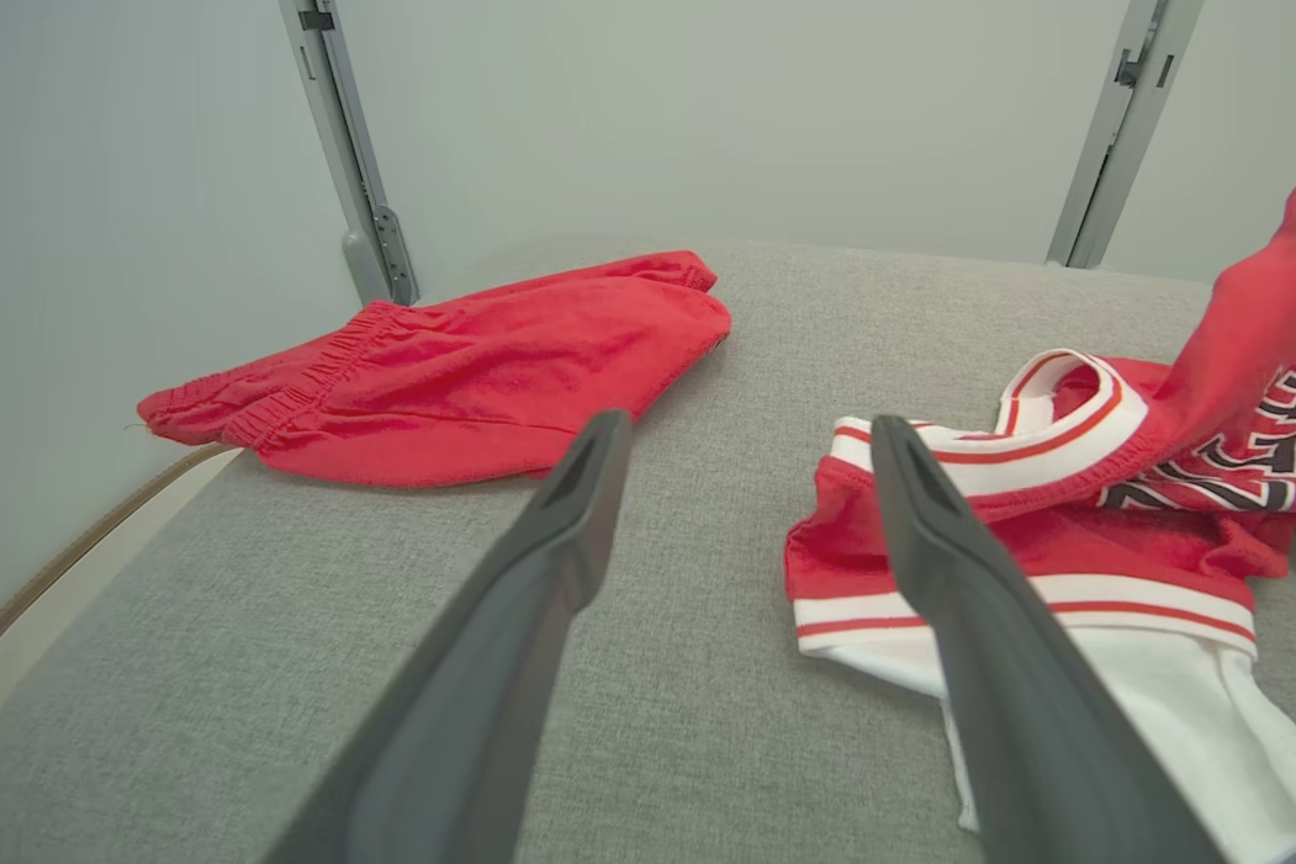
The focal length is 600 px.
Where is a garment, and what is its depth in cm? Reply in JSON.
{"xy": [443, 393], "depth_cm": 27.7}
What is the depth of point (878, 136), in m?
0.763
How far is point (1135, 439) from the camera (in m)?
0.209
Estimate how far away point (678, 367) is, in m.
0.283
